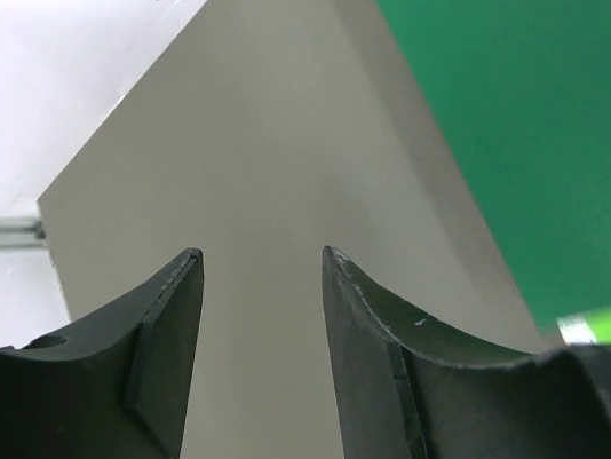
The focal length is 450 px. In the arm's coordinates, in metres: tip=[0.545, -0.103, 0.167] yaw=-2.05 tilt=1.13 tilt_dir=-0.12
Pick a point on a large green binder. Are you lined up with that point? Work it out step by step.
Large green binder: pixel (501, 12)
Going straight down, the gripper lands at: (408, 259)
Offset right in the image ≈ 0.066 m
Offset up in the image ≈ 0.102 m
Image right, in the arm's axes = (cos(yaw), sin(yaw)) = (cos(-2.05), sin(-2.05)) = (-0.461, -0.887)
Image up, in the arm's axes = (-sin(yaw), cos(yaw)) = (0.887, -0.461)
Move = offset right · image right + offset up · image up = 0.066 · (-0.461, -0.887) + 0.102 · (0.887, -0.461) = (0.060, -0.106) m
Goal = tip + move = (0.545, -0.103) + (0.060, -0.106) = (0.605, -0.209) m
Distance to move = √(0.060² + (-0.106)²) = 0.122 m
Lined up (within 0.02 m)? 0.122 ≥ 0.02, so no
